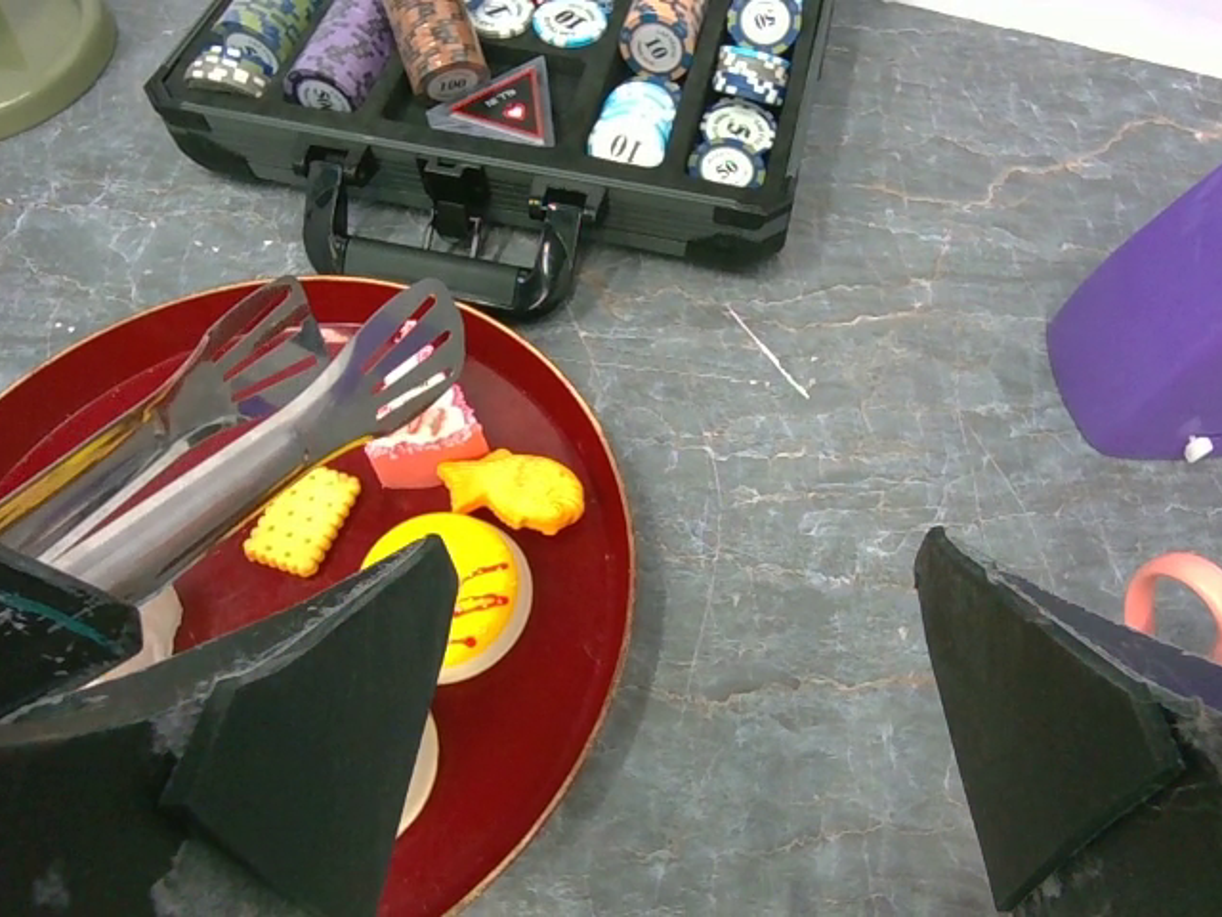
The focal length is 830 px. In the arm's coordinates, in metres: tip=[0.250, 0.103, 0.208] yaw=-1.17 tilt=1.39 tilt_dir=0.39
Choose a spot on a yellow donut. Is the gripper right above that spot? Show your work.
Yellow donut: at (485, 554)
Where the gripper would land: (665, 749)
Error right in the picture ~ -0.072 m
Error up in the picture ~ 0.068 m
Picture right, in the arm's axes = (cos(yaw), sin(yaw)) = (cos(-1.17), sin(-1.17)) = (0.390, -0.921)
Picture up, in the arm's axes = (-sin(yaw), cos(yaw)) = (0.921, 0.390)
Move = error right * picture right + error up * picture up = -0.072 * (0.390, -0.921) + 0.068 * (0.921, 0.390) = (0.035, 0.093) m
Target = tip + move = (0.250, 0.103) + (0.035, 0.093) = (0.285, 0.196) m
Distance to move = sqrt(0.035**2 + 0.093**2) = 0.099 m
Lined up (within 0.02 m)? 0.099 >= 0.02, so no
